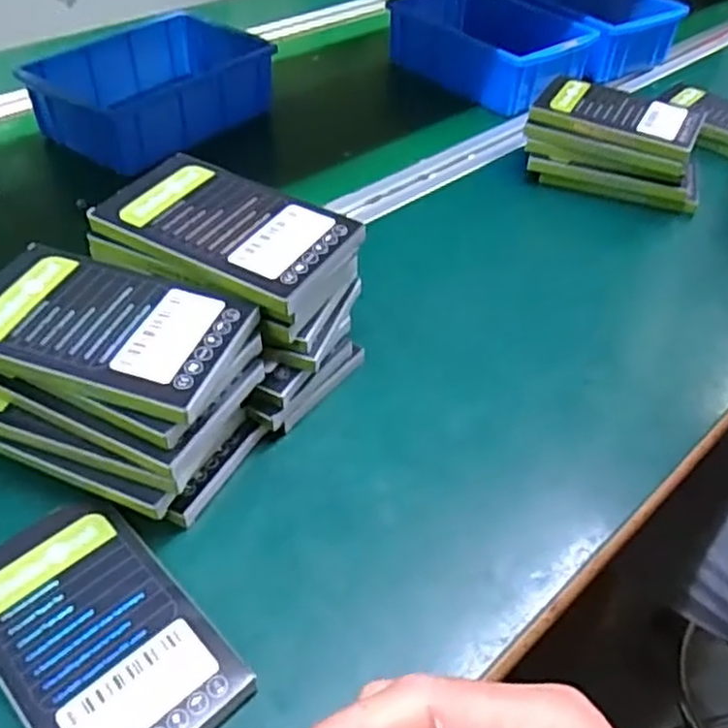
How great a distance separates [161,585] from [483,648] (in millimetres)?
152

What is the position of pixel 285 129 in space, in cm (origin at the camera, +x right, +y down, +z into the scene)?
(-9.0, -27.0, 82.8)

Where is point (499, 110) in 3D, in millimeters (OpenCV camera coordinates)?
(134, -251, 706)

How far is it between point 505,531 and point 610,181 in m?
0.355

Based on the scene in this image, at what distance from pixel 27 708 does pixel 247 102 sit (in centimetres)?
52.6

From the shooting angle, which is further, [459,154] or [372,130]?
[372,130]

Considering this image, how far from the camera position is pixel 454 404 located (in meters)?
0.451

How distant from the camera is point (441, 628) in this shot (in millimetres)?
344

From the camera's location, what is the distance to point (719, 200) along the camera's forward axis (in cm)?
62.3

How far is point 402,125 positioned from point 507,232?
29.2cm

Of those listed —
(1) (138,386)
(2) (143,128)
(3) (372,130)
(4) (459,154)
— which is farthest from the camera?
(3) (372,130)

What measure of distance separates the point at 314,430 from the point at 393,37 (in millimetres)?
528

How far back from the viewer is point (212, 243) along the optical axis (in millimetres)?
388

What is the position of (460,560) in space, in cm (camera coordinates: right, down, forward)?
(4.9, 10.0, 37.0)

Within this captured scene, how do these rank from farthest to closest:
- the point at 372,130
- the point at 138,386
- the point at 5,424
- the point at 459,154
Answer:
the point at 372,130, the point at 459,154, the point at 5,424, the point at 138,386

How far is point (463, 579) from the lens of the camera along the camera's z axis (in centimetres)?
36.3

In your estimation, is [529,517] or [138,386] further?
[529,517]

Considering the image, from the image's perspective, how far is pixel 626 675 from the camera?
0.929 meters

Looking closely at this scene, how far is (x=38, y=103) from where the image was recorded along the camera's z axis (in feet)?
2.024

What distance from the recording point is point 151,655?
0.315 m

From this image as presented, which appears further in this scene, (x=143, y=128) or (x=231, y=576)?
(x=143, y=128)

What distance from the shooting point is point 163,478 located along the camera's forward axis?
340 millimetres

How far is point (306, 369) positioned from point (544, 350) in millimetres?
180
